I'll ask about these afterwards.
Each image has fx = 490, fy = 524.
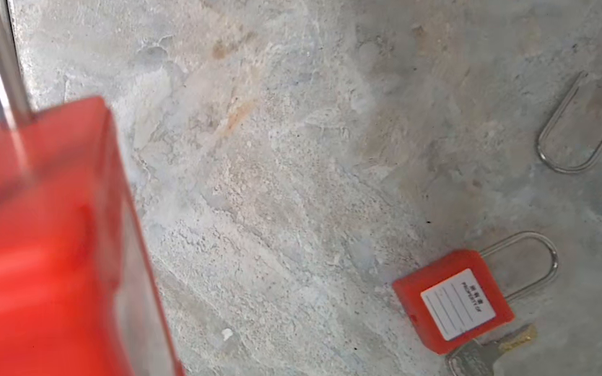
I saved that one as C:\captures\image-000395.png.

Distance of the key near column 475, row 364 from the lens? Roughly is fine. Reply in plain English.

Roughly 344 millimeters from the viewpoint.

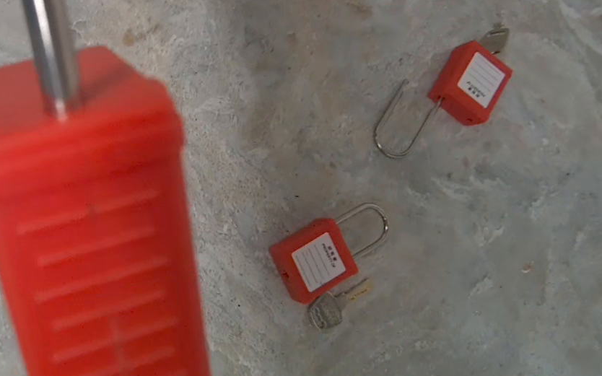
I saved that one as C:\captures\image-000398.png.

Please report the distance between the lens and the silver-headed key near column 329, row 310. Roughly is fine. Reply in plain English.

Its depth is about 381 millimeters.

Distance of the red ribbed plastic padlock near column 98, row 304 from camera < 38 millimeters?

no

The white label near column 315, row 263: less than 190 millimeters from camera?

no

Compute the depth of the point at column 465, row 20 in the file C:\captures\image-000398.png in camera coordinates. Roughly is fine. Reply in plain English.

448 millimeters from the camera.

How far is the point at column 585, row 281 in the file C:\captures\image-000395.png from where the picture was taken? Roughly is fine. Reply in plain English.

361 millimeters.

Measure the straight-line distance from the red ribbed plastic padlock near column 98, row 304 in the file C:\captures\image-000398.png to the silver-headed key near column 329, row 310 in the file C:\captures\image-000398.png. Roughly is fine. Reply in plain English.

The distance is about 336 millimeters.

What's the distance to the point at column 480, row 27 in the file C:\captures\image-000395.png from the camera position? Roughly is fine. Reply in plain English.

Estimated at 353 millimeters.

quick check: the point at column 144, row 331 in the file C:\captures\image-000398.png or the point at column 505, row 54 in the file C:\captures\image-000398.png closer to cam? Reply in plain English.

That's the point at column 144, row 331 in the file C:\captures\image-000398.png.

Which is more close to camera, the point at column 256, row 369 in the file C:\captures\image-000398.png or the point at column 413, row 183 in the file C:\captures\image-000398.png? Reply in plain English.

Going with the point at column 256, row 369 in the file C:\captures\image-000398.png.

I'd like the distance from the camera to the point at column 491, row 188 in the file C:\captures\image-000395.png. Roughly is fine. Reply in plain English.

I'd estimate 351 millimeters.

